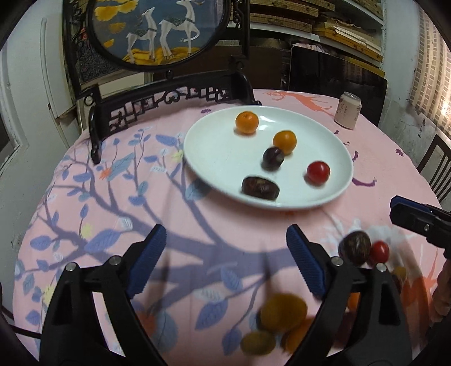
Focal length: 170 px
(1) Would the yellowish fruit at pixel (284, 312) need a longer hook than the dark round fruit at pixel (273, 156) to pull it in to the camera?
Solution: no
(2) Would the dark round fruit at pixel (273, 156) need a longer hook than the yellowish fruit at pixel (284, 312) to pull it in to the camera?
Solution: yes
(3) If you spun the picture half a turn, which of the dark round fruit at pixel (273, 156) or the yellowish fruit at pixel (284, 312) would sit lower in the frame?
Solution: the dark round fruit
